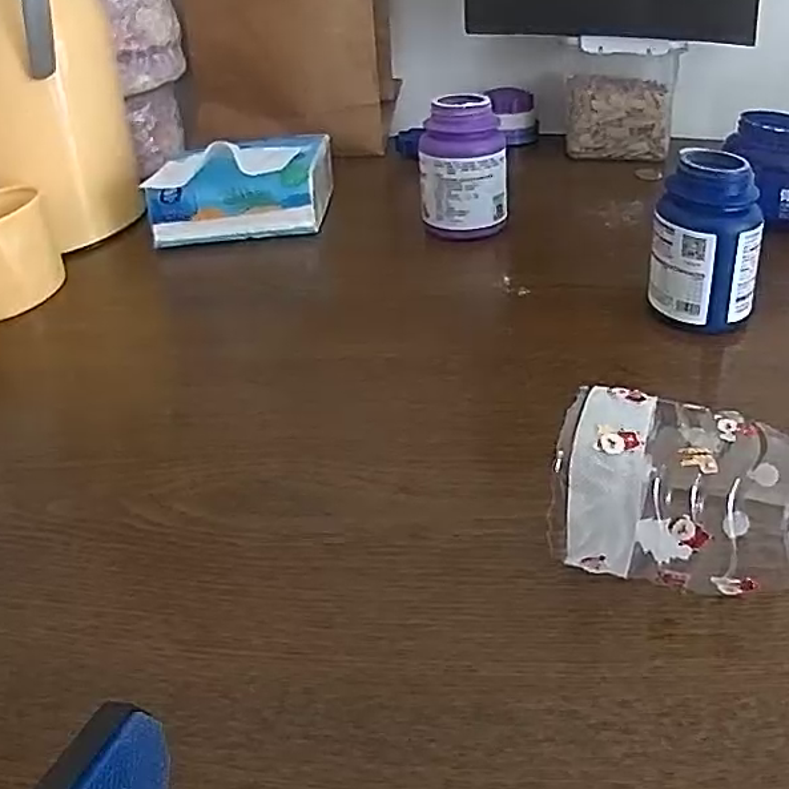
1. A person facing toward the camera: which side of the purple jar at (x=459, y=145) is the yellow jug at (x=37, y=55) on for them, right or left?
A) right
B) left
A) right
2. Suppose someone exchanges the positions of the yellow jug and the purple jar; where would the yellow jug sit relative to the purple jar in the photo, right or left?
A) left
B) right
B) right
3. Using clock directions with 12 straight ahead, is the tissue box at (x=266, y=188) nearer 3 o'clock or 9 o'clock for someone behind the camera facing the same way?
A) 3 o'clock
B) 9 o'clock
B) 9 o'clock
